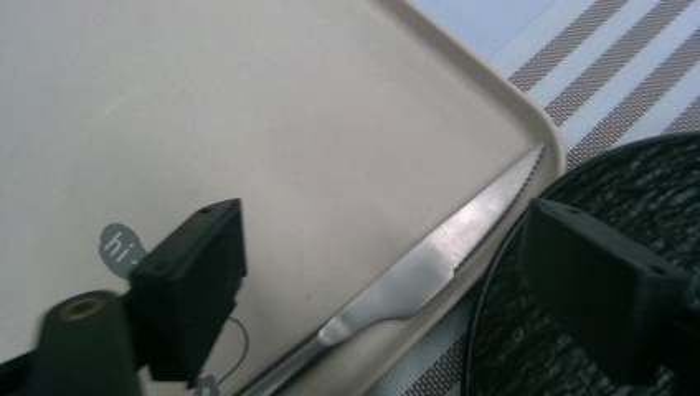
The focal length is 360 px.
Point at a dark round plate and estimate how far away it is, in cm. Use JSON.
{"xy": [634, 187], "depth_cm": 14.1}
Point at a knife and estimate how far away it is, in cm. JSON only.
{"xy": [400, 292], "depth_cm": 15.5}
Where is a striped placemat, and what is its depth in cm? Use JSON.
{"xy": [601, 58], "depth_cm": 17.9}
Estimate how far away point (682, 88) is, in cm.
17.3
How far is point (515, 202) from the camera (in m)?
0.16
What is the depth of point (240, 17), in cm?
19.5
